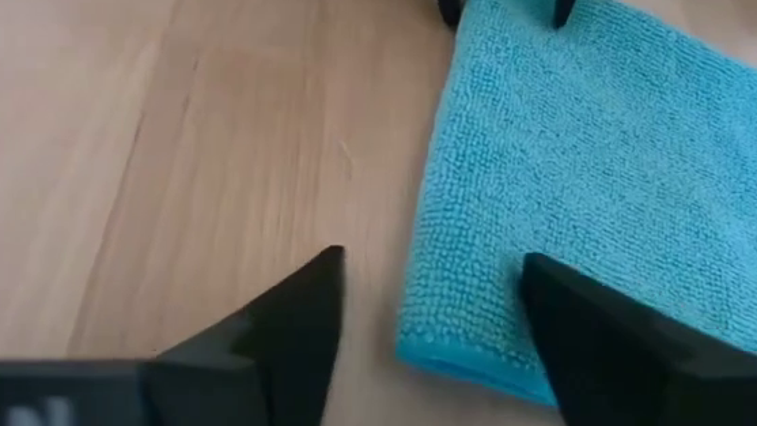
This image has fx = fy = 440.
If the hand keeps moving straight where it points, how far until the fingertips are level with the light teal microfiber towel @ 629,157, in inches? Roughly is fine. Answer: Approx. 2 inches.
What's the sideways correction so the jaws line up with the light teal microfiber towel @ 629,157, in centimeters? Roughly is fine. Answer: 7 centimeters right.
